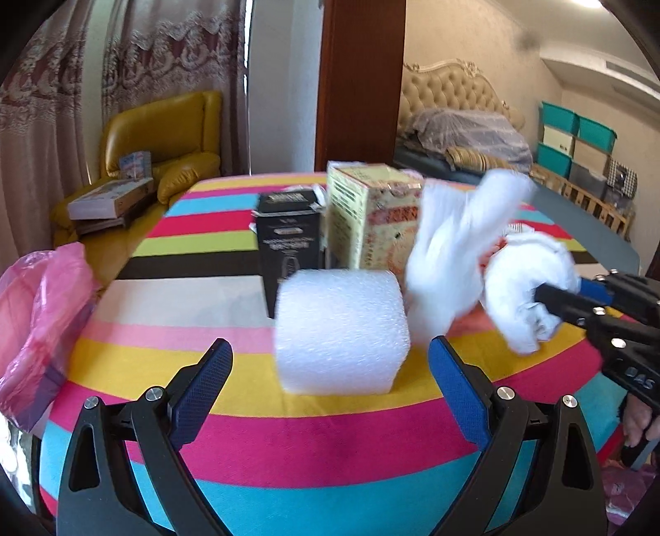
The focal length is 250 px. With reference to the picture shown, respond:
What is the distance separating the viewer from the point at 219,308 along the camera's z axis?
0.610 ft

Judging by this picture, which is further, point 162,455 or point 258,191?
point 258,191

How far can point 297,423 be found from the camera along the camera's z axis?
0.120 metres

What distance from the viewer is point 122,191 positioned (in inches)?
28.94

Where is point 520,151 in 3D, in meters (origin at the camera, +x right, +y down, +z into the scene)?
(1.598, -1.025, 1.538)

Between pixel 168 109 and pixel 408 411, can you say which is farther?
pixel 168 109

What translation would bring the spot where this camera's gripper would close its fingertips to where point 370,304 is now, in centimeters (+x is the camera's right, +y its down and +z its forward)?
(2.0, -1.8, 0.0)

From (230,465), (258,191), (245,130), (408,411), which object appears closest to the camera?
(230,465)

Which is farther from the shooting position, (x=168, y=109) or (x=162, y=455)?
(x=168, y=109)

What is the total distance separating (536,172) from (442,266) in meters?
3.560

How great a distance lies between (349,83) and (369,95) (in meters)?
0.077

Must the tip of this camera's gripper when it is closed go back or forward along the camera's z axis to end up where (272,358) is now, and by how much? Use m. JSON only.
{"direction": "forward", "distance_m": 0.023}

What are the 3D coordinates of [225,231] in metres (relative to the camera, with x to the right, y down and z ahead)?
(-0.128, -0.050, 0.285)

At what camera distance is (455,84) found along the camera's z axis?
1618 millimetres

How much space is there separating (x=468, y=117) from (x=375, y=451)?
6.868 feet

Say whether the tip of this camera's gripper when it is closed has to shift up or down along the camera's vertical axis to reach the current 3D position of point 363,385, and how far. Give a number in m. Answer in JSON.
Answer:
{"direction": "down", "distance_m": 0.026}

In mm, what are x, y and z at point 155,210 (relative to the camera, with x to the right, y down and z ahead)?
(-712, -249, 820)

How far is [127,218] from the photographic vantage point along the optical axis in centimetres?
73.2

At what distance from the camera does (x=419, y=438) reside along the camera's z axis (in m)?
0.113

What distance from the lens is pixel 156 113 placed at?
0.980 metres

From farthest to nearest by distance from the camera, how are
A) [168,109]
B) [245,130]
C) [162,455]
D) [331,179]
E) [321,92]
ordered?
[245,130] → [168,109] → [321,92] → [331,179] → [162,455]

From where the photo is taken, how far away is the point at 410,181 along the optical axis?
15.0 cm

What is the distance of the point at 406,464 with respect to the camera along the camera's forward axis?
3.96 inches

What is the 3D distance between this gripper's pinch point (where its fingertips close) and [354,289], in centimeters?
2.9

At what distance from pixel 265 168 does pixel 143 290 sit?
1474mm

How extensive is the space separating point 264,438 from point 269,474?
0.021 m

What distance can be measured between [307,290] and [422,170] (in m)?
1.642
